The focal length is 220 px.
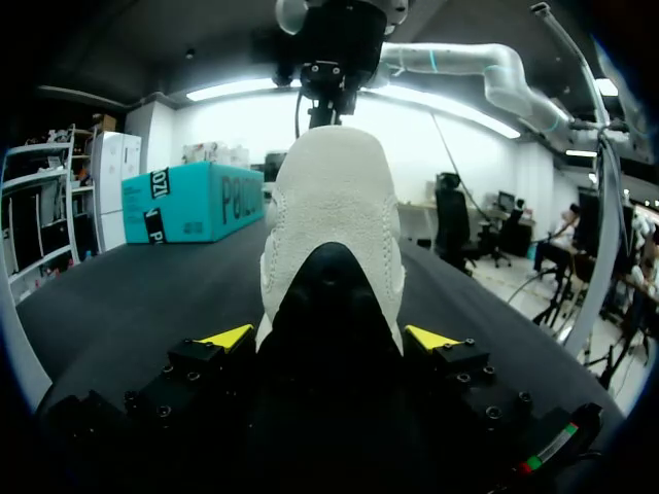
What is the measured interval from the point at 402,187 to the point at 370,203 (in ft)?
11.161

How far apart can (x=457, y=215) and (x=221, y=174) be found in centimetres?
193.0

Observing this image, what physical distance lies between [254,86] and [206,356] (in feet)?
11.440

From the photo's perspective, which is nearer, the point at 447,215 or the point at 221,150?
the point at 447,215

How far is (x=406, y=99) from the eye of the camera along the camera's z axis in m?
2.697

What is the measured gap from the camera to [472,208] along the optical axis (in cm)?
287.0

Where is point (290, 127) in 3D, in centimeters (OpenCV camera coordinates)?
(-58.7, -187.4, 282.6)

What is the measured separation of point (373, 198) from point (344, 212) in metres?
0.012

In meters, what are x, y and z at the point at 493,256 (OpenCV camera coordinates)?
(2.581, 0.065, 2.733)

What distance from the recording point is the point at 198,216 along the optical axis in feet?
1.172

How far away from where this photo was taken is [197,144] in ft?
9.091

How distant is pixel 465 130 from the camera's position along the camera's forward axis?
9.646ft

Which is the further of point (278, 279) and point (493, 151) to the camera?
point (493, 151)

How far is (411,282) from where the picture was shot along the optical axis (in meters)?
0.231

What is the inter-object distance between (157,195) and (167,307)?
1.067 feet

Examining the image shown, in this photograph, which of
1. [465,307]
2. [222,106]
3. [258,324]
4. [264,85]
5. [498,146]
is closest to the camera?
[258,324]

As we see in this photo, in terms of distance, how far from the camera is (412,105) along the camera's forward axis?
110.26 inches

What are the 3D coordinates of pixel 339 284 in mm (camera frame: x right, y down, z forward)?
(3, 10, 65)

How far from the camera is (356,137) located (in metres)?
0.076

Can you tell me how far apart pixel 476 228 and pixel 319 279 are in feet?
13.261

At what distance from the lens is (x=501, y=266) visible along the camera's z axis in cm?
259.0

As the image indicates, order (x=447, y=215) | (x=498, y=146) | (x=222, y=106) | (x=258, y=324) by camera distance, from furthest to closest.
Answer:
(x=498, y=146) → (x=222, y=106) → (x=447, y=215) → (x=258, y=324)
